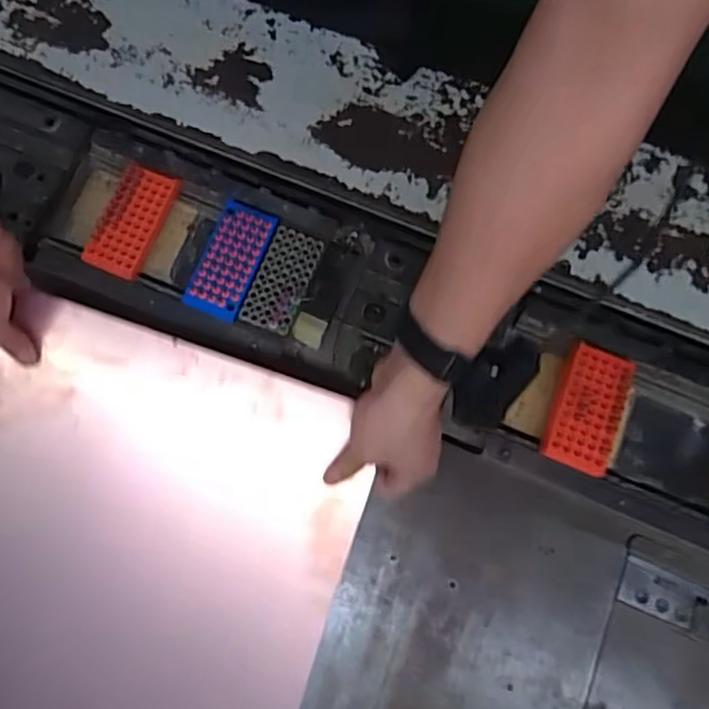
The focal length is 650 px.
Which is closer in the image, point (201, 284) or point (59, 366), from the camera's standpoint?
point (59, 366)

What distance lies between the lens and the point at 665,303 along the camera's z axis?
61.3cm

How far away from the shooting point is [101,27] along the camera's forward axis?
0.601m

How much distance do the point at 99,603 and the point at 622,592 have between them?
46.9 centimetres

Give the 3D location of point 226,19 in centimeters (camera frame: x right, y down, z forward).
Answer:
(-12.9, -33.8, 61.4)

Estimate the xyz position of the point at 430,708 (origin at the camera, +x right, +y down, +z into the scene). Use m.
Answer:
(0.060, 0.298, 0.604)

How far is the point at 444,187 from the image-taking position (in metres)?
0.606

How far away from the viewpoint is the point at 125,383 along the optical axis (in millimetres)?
561

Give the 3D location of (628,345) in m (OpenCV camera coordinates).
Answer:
(0.260, -0.012, 0.664)

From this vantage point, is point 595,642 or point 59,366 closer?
point 59,366

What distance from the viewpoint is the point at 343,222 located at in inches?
26.44

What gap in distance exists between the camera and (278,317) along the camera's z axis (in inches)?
24.56

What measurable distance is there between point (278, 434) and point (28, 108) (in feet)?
1.388

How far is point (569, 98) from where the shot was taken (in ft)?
1.120

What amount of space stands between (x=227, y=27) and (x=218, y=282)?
258mm

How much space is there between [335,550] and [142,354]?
0.236 m

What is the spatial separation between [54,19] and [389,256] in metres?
0.413

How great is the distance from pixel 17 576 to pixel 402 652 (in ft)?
1.147

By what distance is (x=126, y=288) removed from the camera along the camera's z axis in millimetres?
626

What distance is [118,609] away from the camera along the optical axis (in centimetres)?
60.3
